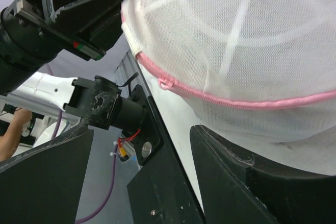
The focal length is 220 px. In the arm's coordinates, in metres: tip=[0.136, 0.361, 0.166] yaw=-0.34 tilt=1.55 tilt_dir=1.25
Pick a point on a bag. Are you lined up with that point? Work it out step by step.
Bag: pixel (256, 40)
Spot straight below the gripper: (268, 176)
Gap right in the image ≈ 0.083 m (measured parallel to the ground, though from here the point appears left of the landing spot)
Gap up in the image ≈ 0.018 m
Image right, in the arm's axes = (cos(yaw), sin(yaw)) = (cos(-0.34), sin(-0.34)) = (0.943, -0.333)
Image up, in the arm's axes = (-sin(yaw), cos(yaw)) = (0.333, 0.943)
Move = gap right * image right + gap up * image up = 0.083 * (0.943, -0.333) + 0.018 * (0.333, 0.943) = (0.084, -0.011) m
Goal = tip + move = (0.136, 0.361) + (0.084, -0.011) = (0.220, 0.350) m
Distance to move = sqrt(0.084^2 + (-0.011)^2) = 0.085 m
Lined up (within 0.02 m)? 0.085 >= 0.02, so no
